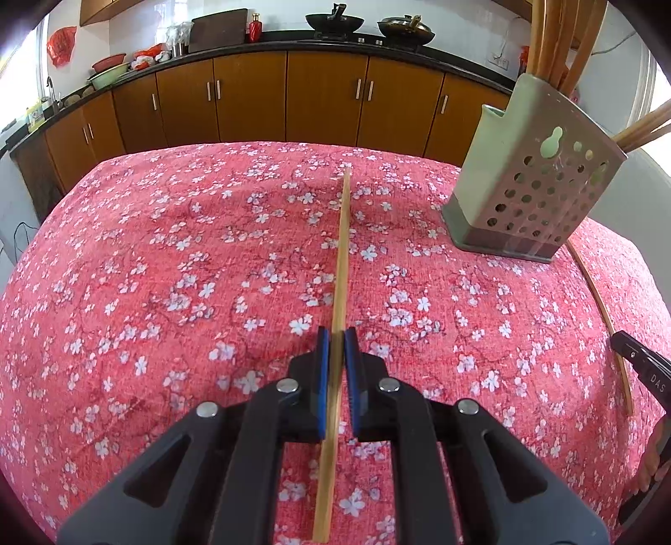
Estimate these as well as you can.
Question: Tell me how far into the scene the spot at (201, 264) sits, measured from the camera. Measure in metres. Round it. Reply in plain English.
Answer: In this image, the depth of the spot at (201, 264) is roughly 0.15 metres.

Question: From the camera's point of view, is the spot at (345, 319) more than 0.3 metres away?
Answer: no

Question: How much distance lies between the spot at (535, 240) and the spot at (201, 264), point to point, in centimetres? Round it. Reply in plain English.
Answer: A string stretched from the spot at (535, 240) to the spot at (201, 264) would measure 26 centimetres.

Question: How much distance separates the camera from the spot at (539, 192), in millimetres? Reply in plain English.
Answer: The spot at (539, 192) lies at roughly 136 millimetres from the camera.

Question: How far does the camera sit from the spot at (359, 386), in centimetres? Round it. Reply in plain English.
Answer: The estimated depth of the spot at (359, 386) from the camera is 8 centimetres.

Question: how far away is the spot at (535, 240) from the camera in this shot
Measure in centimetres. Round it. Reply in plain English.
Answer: Relative to the camera, the spot at (535, 240) sits at a depth of 17 centimetres.

